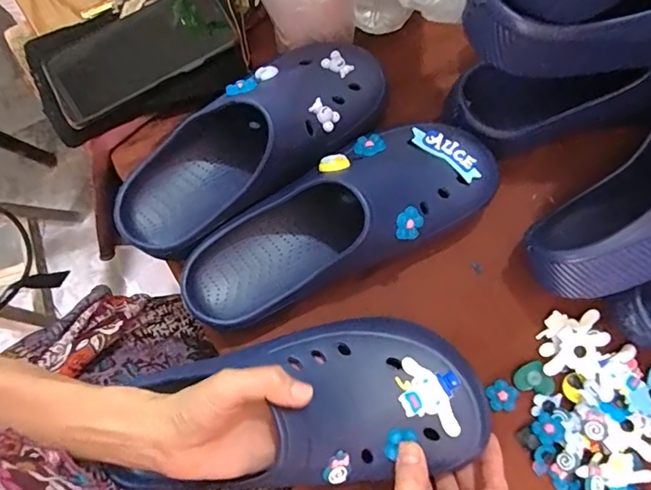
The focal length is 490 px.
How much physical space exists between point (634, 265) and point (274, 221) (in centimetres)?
28.0

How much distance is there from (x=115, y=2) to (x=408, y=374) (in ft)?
1.41

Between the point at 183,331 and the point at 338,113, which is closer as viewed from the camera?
the point at 338,113

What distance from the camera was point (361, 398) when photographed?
343mm

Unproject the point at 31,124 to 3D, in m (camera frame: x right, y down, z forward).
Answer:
(-0.717, -0.292, 1.198)

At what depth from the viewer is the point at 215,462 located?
32.5cm

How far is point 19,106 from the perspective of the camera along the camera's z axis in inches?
48.06

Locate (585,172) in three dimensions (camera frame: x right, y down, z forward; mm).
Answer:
(249, -69, 472)

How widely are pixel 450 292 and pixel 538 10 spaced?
233 millimetres

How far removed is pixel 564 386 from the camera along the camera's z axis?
0.41m

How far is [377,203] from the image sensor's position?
376 mm

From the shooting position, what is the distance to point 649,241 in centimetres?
34.8

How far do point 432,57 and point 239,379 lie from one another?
1.211ft

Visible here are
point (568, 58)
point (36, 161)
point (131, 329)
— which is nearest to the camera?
point (568, 58)

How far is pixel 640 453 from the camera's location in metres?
0.39

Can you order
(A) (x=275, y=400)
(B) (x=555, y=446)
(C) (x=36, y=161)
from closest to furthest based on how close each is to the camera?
1. (A) (x=275, y=400)
2. (B) (x=555, y=446)
3. (C) (x=36, y=161)

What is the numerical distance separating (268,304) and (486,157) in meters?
0.22

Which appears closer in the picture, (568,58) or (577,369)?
(568,58)

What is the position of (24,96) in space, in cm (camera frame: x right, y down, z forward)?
(-74.6, -36.7, 121.8)

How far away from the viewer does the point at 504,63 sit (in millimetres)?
345

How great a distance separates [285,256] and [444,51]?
10.47 inches

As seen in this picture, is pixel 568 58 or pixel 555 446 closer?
pixel 568 58

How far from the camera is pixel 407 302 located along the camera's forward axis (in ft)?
1.44
